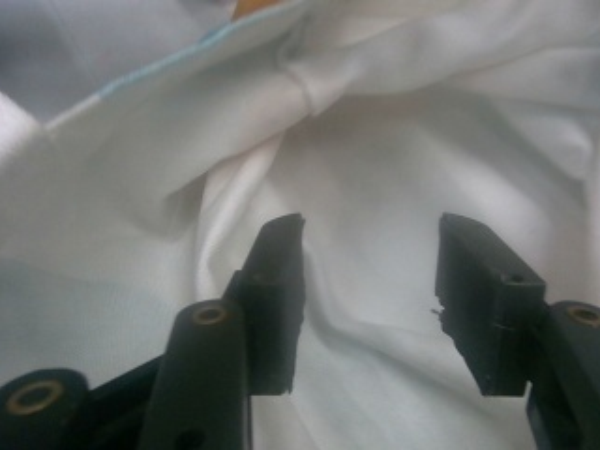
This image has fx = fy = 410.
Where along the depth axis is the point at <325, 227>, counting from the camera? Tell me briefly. Somewhere near 189 millimetres.
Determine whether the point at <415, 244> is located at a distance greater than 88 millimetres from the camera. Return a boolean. True
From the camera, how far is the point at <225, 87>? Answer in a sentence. I'd estimate 136 millimetres.
